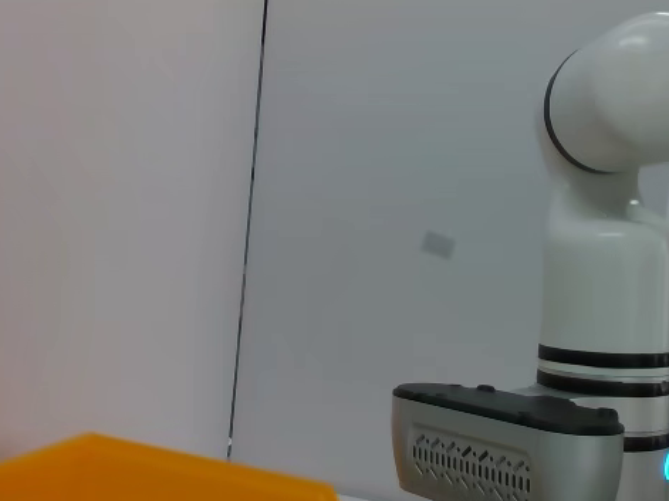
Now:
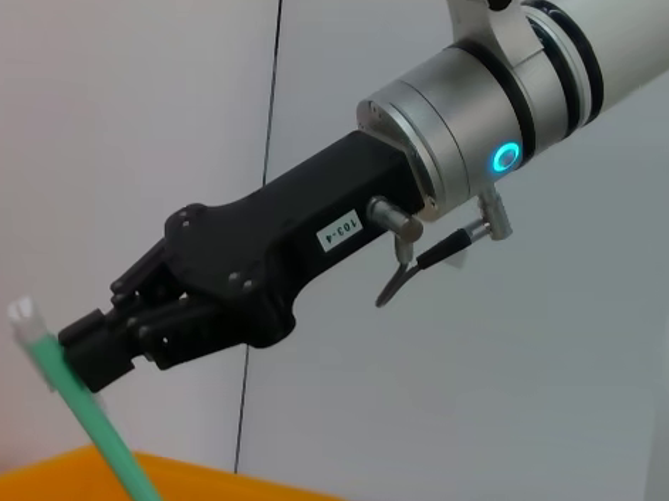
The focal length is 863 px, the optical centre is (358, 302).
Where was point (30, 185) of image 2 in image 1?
[18, 179]
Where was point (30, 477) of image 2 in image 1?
[22, 466]
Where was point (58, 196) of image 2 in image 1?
[47, 190]
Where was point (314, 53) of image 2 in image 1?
[301, 45]
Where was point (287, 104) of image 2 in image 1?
[275, 96]
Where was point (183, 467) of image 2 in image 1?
[173, 455]
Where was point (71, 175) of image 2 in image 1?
[59, 169]
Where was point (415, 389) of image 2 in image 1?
[404, 378]
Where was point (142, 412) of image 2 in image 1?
[134, 402]
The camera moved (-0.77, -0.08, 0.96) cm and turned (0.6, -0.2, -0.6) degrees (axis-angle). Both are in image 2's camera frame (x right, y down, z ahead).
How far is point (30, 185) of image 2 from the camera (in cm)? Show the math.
In image 1: (18, 179)
Lens distortion: small
Corrected for the turn = (18, 179) rotated by (-0.6, 0.2, 0.6) degrees = (23, 185)
Parallax in x = 23 - 30 = -7 px, too small to triangulate
Depth: about 55.4 cm
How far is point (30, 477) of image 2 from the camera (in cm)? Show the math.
In image 1: (22, 466)
Lens distortion: small
Corrected for the turn = (22, 466) rotated by (-0.6, 0.2, 0.6) degrees = (23, 472)
Parallax in x = 23 - 30 = -7 px, too small to triangulate
Depth: about 51.4 cm
